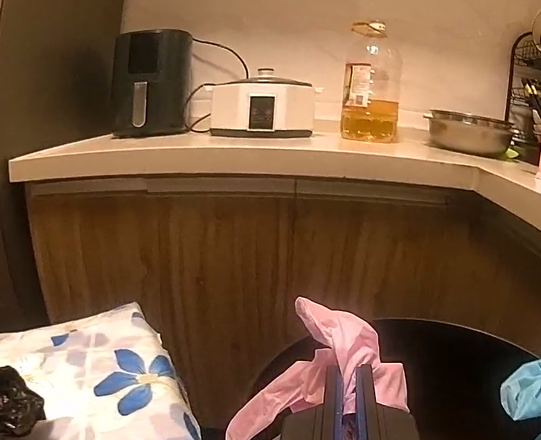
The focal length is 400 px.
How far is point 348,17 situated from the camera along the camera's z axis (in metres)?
1.151

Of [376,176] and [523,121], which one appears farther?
[523,121]

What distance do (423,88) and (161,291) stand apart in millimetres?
996

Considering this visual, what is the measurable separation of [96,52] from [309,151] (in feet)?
2.727

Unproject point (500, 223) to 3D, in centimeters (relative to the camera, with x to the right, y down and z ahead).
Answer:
(40.3, -0.4, 62.1)

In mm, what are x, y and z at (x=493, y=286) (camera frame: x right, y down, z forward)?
(395, 112, 622)

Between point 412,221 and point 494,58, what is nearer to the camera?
point 412,221

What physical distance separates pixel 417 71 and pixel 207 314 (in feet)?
3.208

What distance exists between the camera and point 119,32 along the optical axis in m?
1.187

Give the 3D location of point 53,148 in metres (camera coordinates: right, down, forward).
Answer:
(-0.560, -0.200, 0.896)

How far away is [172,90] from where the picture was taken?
1.049 metres

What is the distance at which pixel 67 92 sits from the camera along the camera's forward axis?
0.962 m

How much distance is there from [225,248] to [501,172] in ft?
1.801

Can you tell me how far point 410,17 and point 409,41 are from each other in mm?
87

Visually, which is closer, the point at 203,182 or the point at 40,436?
the point at 40,436

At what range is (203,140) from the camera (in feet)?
2.852

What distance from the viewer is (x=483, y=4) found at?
1.079 metres

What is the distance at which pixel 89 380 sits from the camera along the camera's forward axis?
0.342 metres

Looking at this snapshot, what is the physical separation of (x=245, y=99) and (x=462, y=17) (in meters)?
0.809

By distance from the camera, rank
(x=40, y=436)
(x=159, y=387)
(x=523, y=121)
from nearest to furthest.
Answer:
(x=40, y=436) → (x=159, y=387) → (x=523, y=121)

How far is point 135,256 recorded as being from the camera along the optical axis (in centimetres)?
80.6

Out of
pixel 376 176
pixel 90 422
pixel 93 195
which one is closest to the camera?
pixel 90 422

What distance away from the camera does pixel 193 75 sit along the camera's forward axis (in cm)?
121.6
